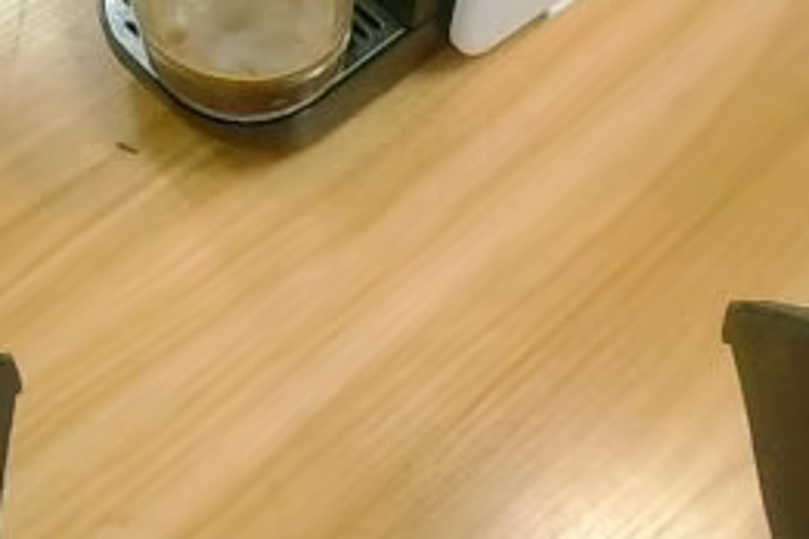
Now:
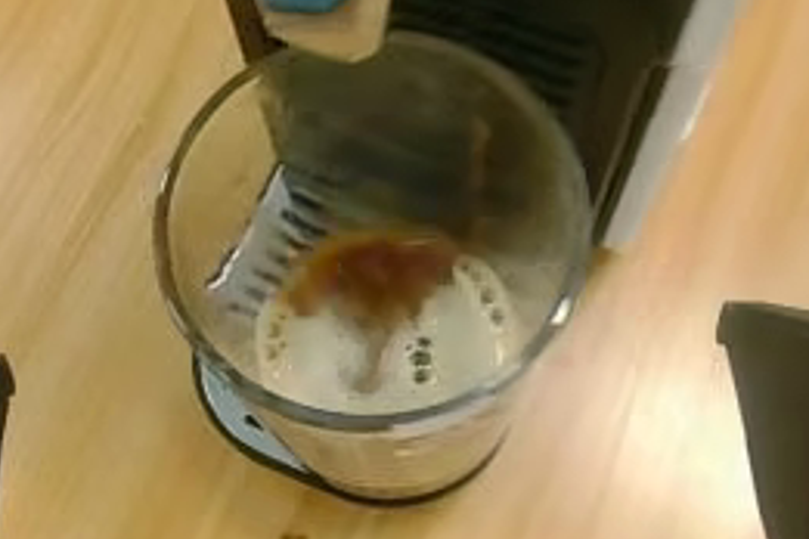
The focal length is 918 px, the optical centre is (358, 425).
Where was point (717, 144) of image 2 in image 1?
[576, 25]
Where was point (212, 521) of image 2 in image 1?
[67, 110]
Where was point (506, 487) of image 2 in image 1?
[301, 176]
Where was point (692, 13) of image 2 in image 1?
out of view
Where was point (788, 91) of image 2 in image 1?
[646, 14]
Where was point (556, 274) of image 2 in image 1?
out of view
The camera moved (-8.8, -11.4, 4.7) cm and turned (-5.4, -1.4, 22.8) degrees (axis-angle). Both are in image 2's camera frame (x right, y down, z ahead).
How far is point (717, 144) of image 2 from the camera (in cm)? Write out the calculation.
Match in image 1: (576, 25)
Lens distortion: small
With the camera's turn undone = (576, 25) rotated by (5.4, 1.4, -22.8) degrees = (411, -145)
Disparity in x = 411 - 717 = -306 px
Pixels from centre = 411 - 358 = 53 px
Depth = (focal length · move right - pixels from centre · move ahead) / disparity = (918 · (-8.8) - 53 · 4.7) / (-306) = (-8078.4 - 249.1) / (-306) = -8327.5 / (-306) = 27.2 cm
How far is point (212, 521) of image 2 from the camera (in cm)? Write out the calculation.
Match in image 1: (67, 110)
Lens distortion: small
With the camera's turn undone = (67, 110) rotated by (5.4, 1.4, -22.8) degrees = (-36, 154)
Disparity in y = 154 - 521 = -367 px
Pixels from centre = 154 - 425 = -271 px
Depth = (focal length · move down - pixels from centre · move ahead) / disparity = (918 · (-11.4) - (-271) · 4.7) / (-367) = (-10465.2 - (-1273.7)) / (-367) = -9191.5 / (-367) = 25.0 cm
